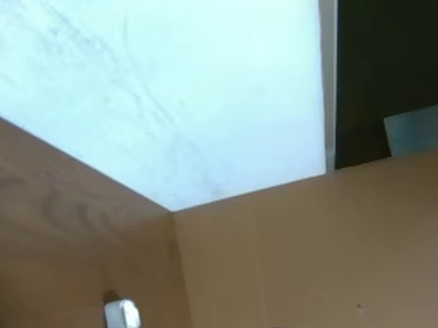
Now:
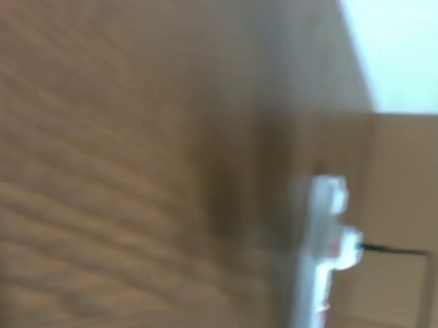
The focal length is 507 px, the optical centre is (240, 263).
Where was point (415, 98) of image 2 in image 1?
[193, 195]
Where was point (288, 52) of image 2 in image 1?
[30, 235]
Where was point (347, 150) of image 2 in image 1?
[143, 261]
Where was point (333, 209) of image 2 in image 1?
[128, 326]
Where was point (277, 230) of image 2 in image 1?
out of view
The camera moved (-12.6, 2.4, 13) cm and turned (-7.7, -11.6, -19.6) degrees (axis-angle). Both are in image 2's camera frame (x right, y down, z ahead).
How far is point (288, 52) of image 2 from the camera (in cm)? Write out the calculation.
In image 1: (30, 235)
Lens distortion: small
Corrected for the turn = (30, 235) rotated by (7.7, 11.6, 19.6) degrees = (169, 120)
Disparity in x = 169 - 288 = -119 px
Pixels from centre = 169 - 240 = -71 px
Depth = (focal length * move right - pixels from centre * move ahead) / disparity = (507 * (-12.6) - (-71) * 13) / (-119) = (-6388.2 - (-923)) / (-119) = -5465.2 / (-119) = 45.9 cm
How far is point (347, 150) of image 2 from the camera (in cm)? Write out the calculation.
In image 1: (143, 261)
Lens distortion: small
Corrected for the turn = (143, 261) rotated by (7.7, 11.6, 19.6) degrees = (262, 179)
Disparity in x = 262 - 347 = -85 px
Pixels from centre = 262 - 240 = 22 px
Depth = (focal length * move right - pixels from centre * move ahead) / disparity = (507 * (-12.6) - 22 * 13) / (-85) = (-6388.2 - 286) / (-85) = -6674.2 / (-85) = 78.5 cm
